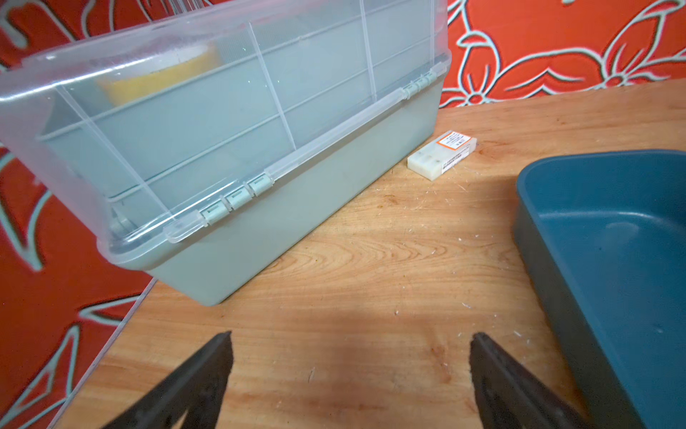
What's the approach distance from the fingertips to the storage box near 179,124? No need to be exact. 10 centimetres
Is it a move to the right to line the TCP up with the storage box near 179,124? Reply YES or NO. NO
